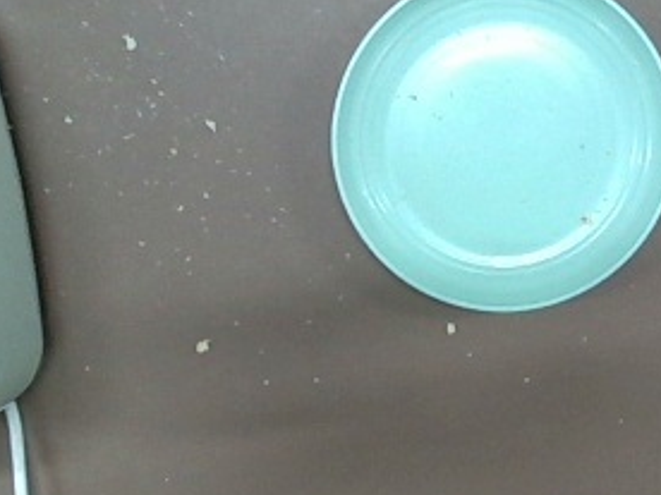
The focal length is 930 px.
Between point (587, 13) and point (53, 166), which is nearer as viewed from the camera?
point (587, 13)

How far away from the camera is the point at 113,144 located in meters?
0.567

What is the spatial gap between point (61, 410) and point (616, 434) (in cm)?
34.7

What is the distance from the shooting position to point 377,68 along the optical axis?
0.533 meters

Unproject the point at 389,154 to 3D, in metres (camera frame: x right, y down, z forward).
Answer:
(0.036, -0.055, 0.547)

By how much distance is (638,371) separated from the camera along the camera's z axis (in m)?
0.563

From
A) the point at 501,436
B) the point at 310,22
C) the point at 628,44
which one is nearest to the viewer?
the point at 628,44

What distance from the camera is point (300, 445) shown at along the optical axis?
1.941 ft

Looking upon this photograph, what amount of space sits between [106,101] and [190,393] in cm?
18.4

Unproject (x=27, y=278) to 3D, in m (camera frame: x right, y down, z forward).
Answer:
(-0.172, 0.018, 0.560)

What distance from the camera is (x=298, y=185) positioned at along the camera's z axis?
56.2 centimetres

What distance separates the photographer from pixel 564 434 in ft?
1.887

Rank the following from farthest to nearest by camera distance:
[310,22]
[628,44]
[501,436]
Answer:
[501,436] > [310,22] > [628,44]

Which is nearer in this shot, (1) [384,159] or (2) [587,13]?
(2) [587,13]

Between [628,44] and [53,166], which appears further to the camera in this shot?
[53,166]

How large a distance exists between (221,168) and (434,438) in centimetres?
21.3

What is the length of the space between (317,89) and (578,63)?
0.154m

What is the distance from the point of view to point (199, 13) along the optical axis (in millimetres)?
549

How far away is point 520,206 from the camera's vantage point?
0.545 metres

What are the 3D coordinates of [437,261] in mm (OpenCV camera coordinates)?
(64, 8, 550)

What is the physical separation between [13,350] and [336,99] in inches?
8.90

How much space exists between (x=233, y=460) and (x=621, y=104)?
0.324 metres

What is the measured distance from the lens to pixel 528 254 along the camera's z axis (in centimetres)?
54.8
